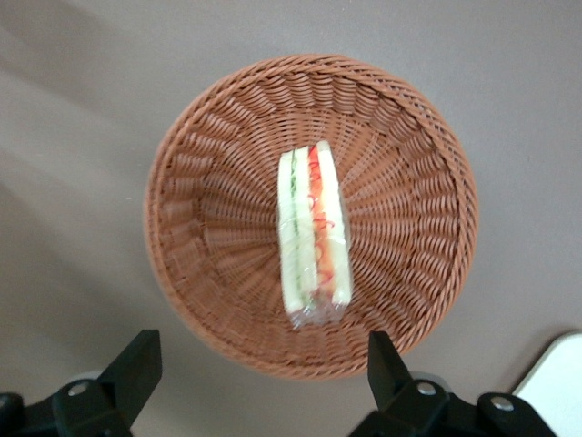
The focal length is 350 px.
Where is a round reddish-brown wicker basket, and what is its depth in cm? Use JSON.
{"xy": [405, 177], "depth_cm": 33.4}
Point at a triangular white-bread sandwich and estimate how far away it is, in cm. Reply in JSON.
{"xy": [316, 272], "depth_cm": 24.9}
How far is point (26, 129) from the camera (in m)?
0.366
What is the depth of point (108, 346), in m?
0.414
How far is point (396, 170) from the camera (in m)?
0.332
